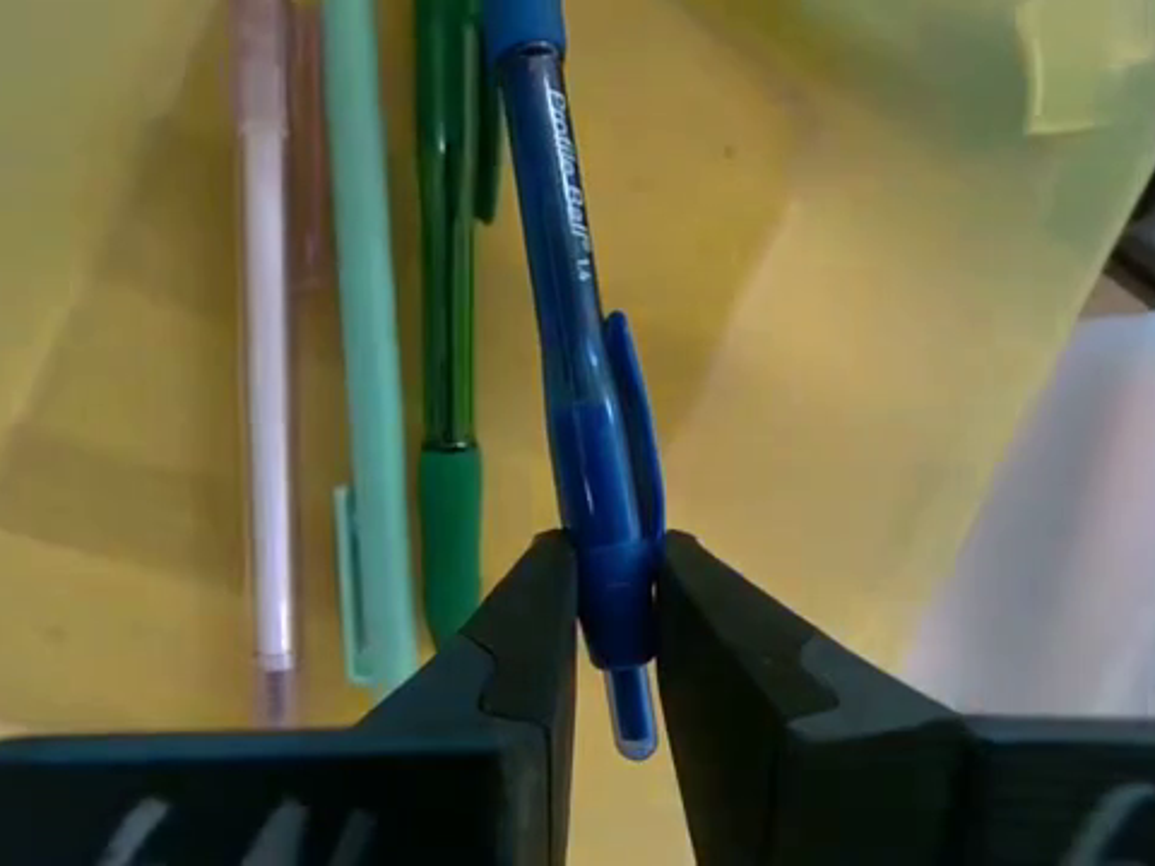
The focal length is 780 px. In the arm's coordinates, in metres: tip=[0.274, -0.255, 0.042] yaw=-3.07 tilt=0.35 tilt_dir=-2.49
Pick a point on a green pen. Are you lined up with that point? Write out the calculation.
Green pen: at (460, 111)
Going straight down, the gripper lands at: (520, 486)
Offset right in the image ≈ -0.014 m
Offset up in the image ≈ 0.069 m
Image right, in the arm's axes = (cos(yaw), sin(yaw)) = (cos(-3.07), sin(-3.07)) = (-0.997, -0.072)
Image up, in the arm's axes = (-sin(yaw), cos(yaw)) = (0.072, -0.997)
Move = offset right × image right + offset up × image up = -0.014 × (-0.997, -0.072) + 0.069 × (0.072, -0.997) = (0.019, -0.068) m
Target = tip + move = (0.274, -0.255) + (0.019, -0.068) = (0.293, -0.323) m
Distance to move = √(0.019² + (-0.068)²) = 0.071 m
Lined up (within 0.02 m)? 0.071 ≥ 0.02, so no
